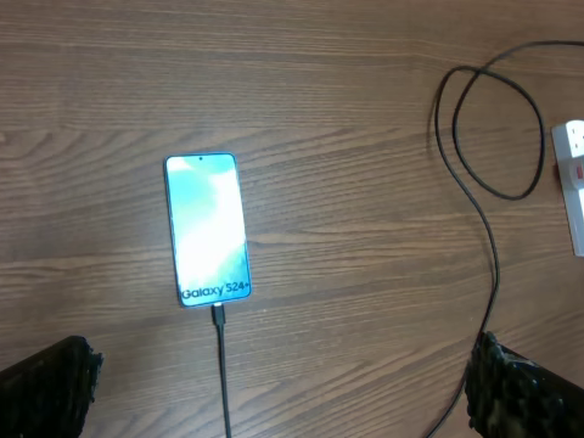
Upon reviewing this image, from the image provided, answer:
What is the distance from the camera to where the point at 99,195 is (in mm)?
388

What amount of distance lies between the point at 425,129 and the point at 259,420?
413 mm

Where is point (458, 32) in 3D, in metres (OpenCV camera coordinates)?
(0.241, -0.271, 0.572)

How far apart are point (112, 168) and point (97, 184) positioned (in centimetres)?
2.1

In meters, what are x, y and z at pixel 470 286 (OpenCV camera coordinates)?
(0.240, 0.091, 0.533)

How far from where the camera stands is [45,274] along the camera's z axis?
1.199 feet

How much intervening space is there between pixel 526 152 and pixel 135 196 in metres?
0.552

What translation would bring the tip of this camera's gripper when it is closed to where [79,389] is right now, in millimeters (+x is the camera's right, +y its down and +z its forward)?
(-47, 5, -5)

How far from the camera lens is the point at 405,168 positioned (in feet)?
1.692

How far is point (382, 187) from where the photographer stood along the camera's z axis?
1.644 ft

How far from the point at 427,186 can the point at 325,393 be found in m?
0.290

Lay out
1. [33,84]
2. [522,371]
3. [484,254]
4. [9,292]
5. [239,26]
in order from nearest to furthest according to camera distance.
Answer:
[522,371]
[9,292]
[33,84]
[239,26]
[484,254]

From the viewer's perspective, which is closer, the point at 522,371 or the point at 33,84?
the point at 522,371

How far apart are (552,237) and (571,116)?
0.680ft

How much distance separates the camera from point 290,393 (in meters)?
0.435

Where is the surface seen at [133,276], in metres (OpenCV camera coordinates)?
(-0.158, 0.058, 0.391)

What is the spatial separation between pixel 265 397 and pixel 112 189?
0.271 meters

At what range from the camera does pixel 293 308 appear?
17.54 inches

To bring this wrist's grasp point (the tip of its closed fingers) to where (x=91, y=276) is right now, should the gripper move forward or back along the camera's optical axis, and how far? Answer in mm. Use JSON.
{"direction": "forward", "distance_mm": 283}

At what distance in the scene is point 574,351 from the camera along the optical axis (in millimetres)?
588

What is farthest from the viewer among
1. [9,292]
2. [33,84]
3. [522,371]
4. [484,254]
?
[484,254]

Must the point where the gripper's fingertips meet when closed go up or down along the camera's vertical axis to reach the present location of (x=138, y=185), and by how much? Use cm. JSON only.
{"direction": "up", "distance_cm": 6.8}

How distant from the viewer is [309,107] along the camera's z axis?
477 mm

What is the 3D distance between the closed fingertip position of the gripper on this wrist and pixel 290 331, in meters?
0.358

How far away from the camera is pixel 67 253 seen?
1.225 feet

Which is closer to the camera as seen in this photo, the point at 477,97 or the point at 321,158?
the point at 321,158

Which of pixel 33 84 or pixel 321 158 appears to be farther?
pixel 321 158
